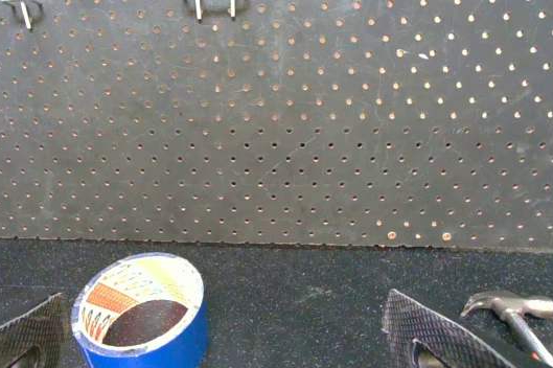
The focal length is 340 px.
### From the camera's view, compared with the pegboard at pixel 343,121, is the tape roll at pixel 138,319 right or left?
Left

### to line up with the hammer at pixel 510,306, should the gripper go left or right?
Right

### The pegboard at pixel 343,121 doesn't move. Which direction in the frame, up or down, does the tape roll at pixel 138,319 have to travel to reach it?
Up

